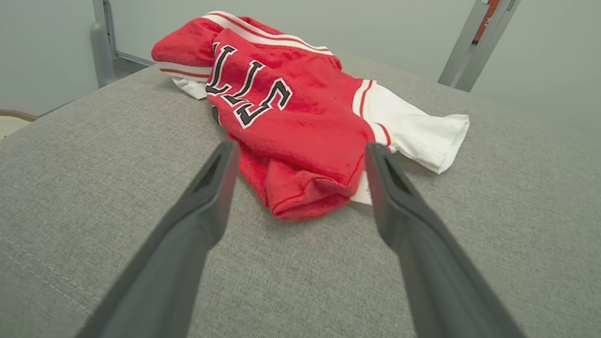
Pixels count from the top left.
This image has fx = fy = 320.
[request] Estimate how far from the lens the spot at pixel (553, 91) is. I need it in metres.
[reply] 0.694m
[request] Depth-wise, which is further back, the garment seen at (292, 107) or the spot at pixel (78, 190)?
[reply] the garment seen at (292, 107)
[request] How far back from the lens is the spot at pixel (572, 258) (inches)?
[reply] 9.7in
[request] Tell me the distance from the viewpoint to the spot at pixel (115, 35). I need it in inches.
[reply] 37.8in
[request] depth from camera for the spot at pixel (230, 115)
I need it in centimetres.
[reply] 25.6cm
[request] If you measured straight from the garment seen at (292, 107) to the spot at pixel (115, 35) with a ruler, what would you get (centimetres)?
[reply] 98.5cm
